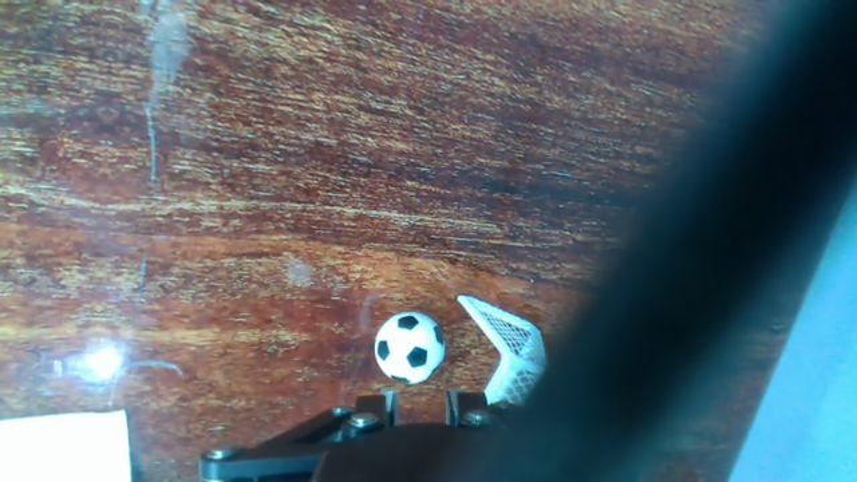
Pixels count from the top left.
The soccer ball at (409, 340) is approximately 0.03 metres in width.
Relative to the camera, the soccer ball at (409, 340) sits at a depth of 0.29 metres.
